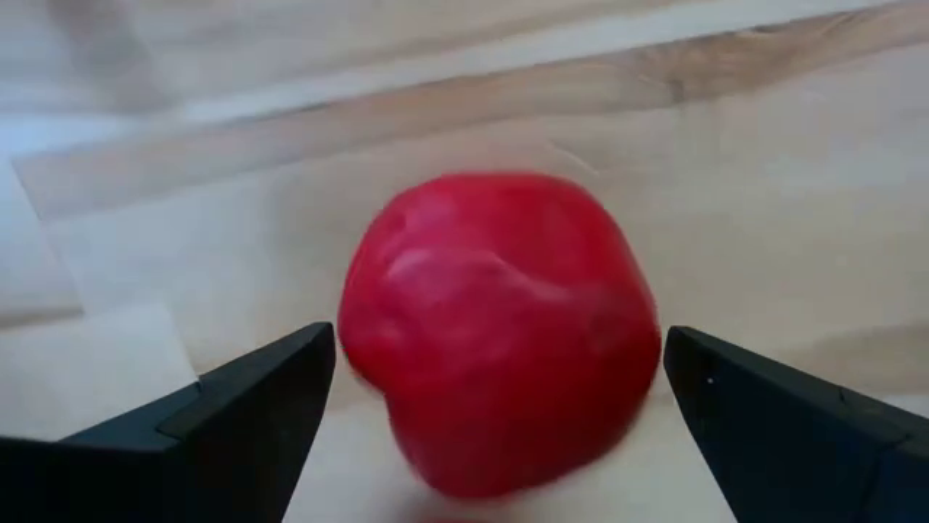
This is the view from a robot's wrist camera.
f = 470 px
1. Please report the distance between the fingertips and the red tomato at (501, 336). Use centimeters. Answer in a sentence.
The distance separating the red tomato at (501, 336) from the fingertips is 2.8 cm.
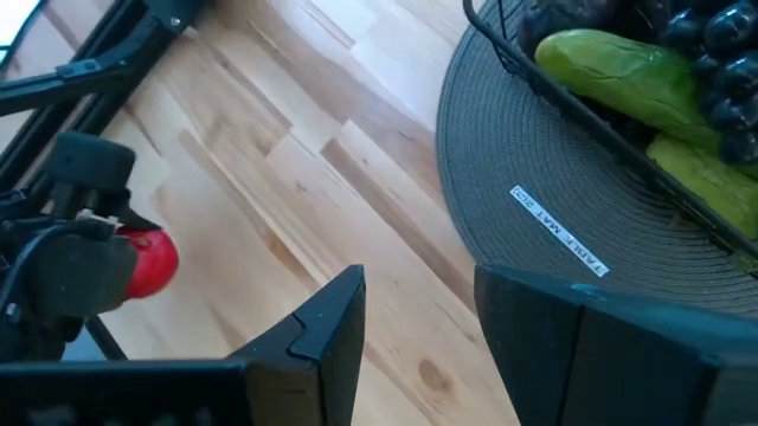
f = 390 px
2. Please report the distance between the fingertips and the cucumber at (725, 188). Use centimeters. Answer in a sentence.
The distance separating the cucumber at (725, 188) from the fingertips is 21.9 cm.
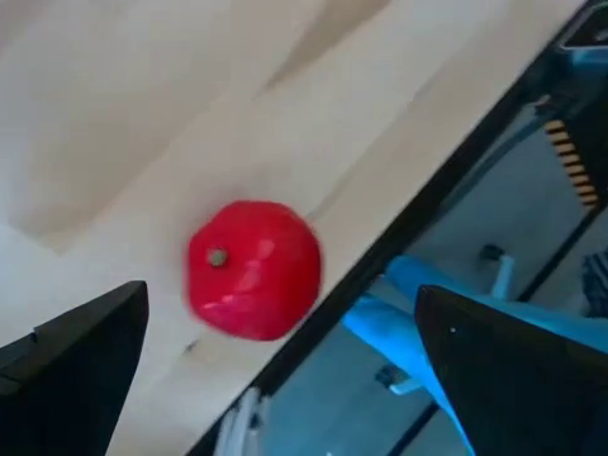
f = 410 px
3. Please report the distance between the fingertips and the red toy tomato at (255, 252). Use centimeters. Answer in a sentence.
The distance separating the red toy tomato at (255, 252) from the fingertips is 6.5 cm.
